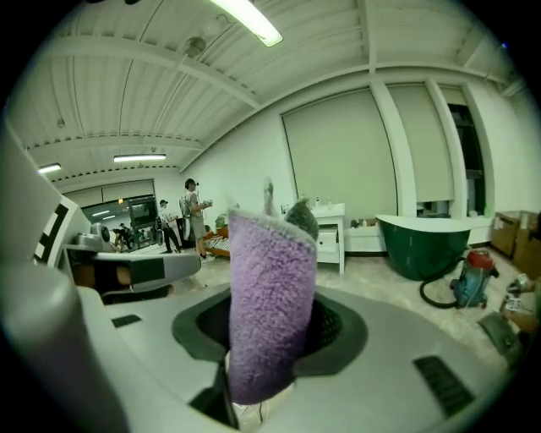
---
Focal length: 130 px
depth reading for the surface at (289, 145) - 2.0 m.
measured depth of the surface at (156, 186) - 3.2 m.
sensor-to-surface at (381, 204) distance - 1.5 m.
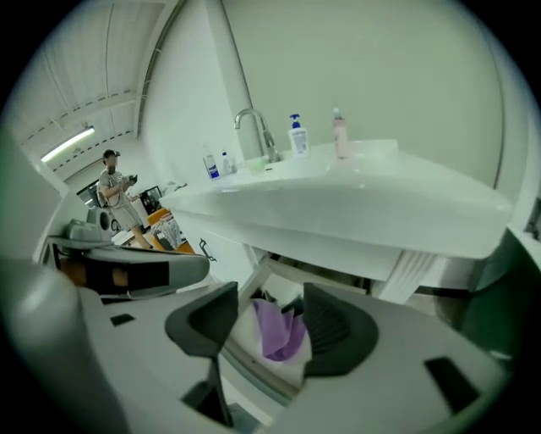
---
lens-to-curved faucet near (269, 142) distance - 0.5 m.
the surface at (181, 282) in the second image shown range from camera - 0.1 m.
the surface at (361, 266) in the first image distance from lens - 1.4 m.
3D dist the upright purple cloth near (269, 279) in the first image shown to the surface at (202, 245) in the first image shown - 2.9 m.
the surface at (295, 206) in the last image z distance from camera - 0.1 m.
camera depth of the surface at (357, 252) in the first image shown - 1.6 m.
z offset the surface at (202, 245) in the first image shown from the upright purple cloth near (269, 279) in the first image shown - 2.4 m.
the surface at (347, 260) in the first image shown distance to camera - 1.6 m.
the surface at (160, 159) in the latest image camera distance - 1.7 m.
